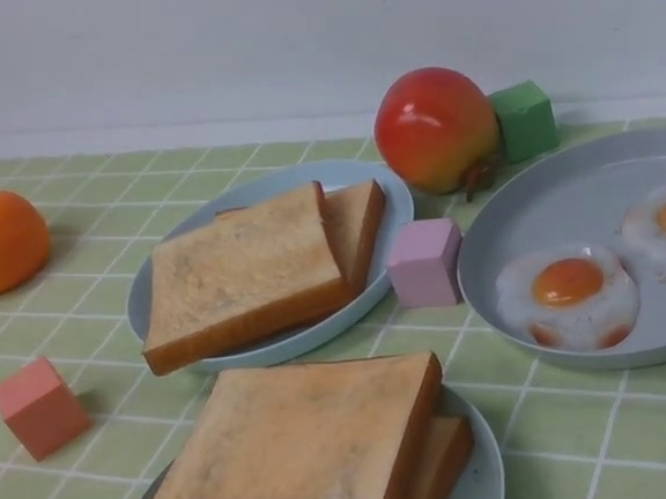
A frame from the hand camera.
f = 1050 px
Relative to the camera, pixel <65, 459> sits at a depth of 594 mm.
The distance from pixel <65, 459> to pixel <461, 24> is 363 mm.
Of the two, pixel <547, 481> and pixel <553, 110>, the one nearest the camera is pixel <547, 481>.
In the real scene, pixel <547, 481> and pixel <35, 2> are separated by 590 mm, point to point.
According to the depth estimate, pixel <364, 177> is 683 mm from the camera.
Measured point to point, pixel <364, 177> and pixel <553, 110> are 136 mm apart.
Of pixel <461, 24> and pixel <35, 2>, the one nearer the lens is pixel <461, 24>.
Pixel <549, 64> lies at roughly 678 mm from the camera.
